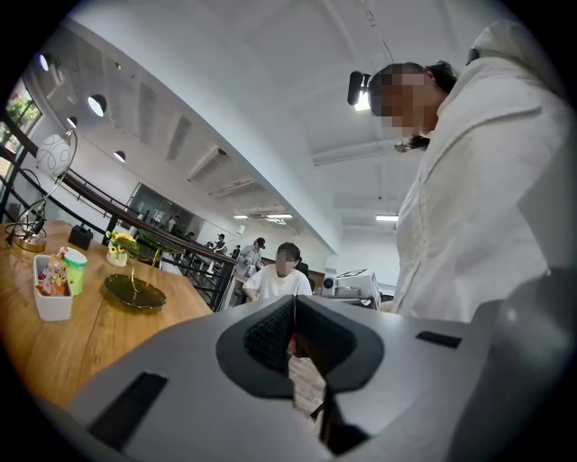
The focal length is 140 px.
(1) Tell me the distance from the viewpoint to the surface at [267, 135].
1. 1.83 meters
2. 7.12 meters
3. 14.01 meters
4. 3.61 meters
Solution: 1
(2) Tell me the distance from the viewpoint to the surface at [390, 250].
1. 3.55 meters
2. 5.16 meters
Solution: 1
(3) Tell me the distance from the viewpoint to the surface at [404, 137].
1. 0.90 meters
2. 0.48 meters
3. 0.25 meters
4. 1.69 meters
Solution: 4
